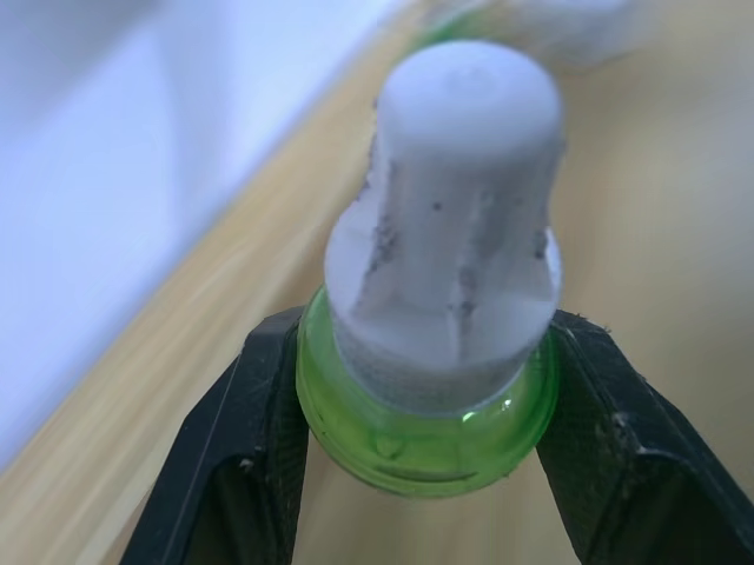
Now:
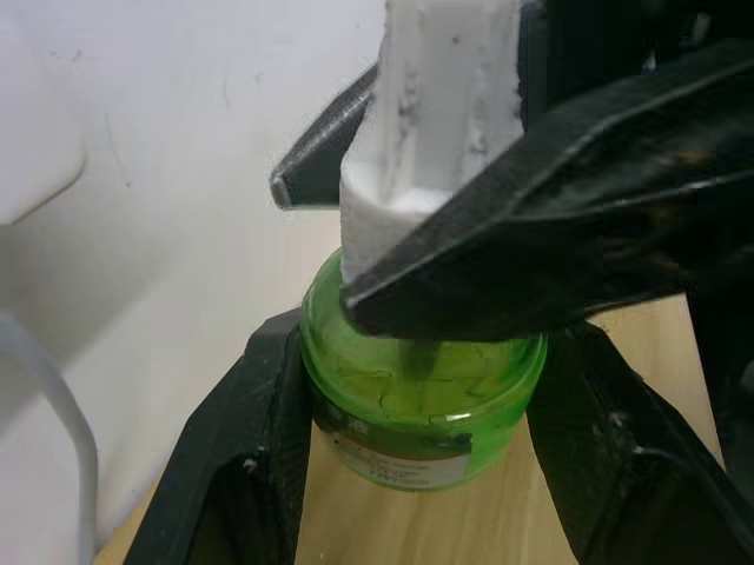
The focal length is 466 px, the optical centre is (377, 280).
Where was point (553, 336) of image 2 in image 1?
on the gripper
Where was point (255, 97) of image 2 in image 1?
out of view
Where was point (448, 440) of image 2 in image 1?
moved
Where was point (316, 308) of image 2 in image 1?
moved
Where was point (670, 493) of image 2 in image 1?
on the gripper
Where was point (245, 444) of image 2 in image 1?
on the gripper
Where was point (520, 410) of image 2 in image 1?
on the gripper
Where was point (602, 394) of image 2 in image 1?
on the gripper
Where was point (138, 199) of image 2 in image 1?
out of view
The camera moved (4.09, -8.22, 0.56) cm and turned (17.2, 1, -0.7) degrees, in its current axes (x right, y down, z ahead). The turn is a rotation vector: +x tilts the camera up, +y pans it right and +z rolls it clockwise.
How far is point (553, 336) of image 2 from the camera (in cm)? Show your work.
In image 1: it moves with the camera, so can't triangulate
Depth by eye ≈ 7.7 cm
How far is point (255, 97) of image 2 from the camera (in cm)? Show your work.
In image 1: out of view, so can't triangulate
Depth by eye ≈ 28.0 cm
